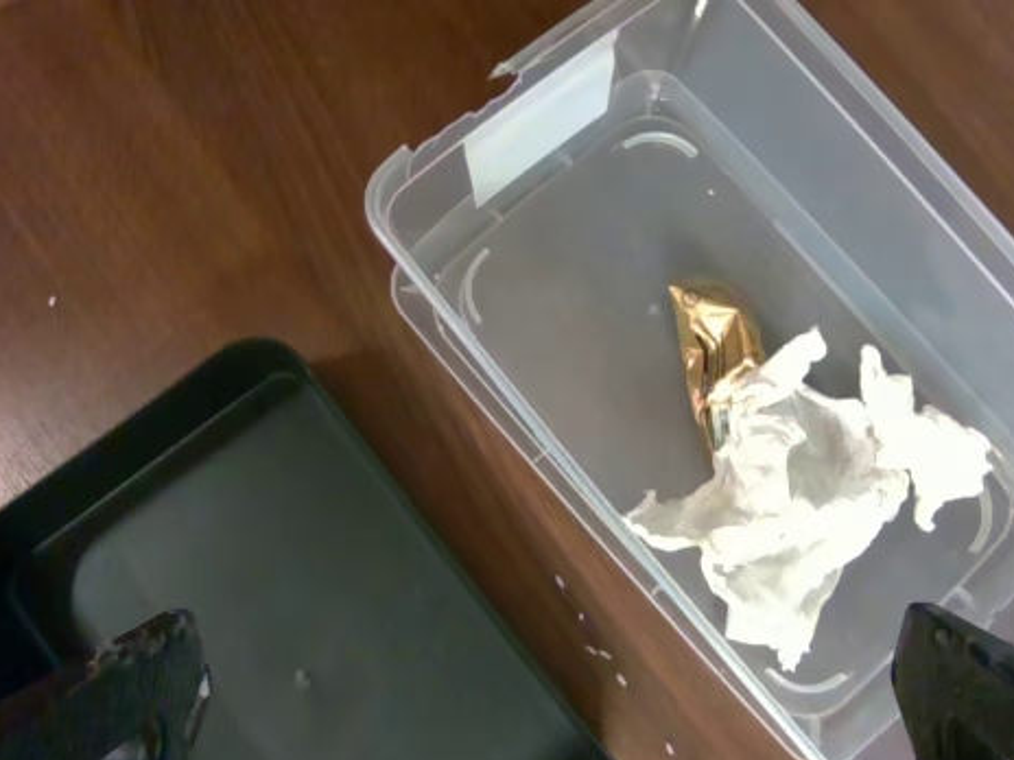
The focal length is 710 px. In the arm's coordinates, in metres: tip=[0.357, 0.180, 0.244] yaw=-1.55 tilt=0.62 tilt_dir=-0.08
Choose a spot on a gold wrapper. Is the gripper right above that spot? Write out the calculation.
Gold wrapper: at (717, 330)
Going straight down, the gripper lands at: (518, 545)
Error right in the image ~ 0.091 m
Error up in the image ~ 0.100 m
Image right, in the arm's axes = (cos(yaw), sin(yaw)) = (cos(-1.55), sin(-1.55)) = (0.021, -1.000)
Image up, in the arm's axes = (-sin(yaw), cos(yaw)) = (1.000, 0.021)
Move = error right * image right + error up * image up = 0.091 * (0.021, -1.000) + 0.100 * (1.000, 0.021) = (0.102, -0.089) m
Target = tip + move = (0.357, 0.180) + (0.102, -0.089) = (0.459, 0.091) m
Distance to move = sqrt(0.102**2 + (-0.089)**2) = 0.135 m
Lined up (within 0.02 m)? 0.135 >= 0.02, so no
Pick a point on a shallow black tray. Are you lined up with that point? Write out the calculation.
Shallow black tray: at (228, 512)
Going straight down, the gripper lands at: (518, 545)
Error right in the image ~ -0.138 m
Error up in the image ~ 0.014 m
Image right, in the arm's axes = (cos(yaw), sin(yaw)) = (cos(-1.55), sin(-1.55)) = (0.021, -1.000)
Image up, in the arm's axes = (-sin(yaw), cos(yaw)) = (1.000, 0.021)
Move = error right * image right + error up * image up = -0.138 * (0.021, -1.000) + 0.014 * (1.000, 0.021) = (0.011, 0.138) m
Target = tip + move = (0.357, 0.180) + (0.011, 0.138) = (0.368, 0.318) m
Distance to move = sqrt(0.011**2 + 0.138**2) = 0.138 m
Lined up (within 0.02 m)? 0.138 >= 0.02, so no
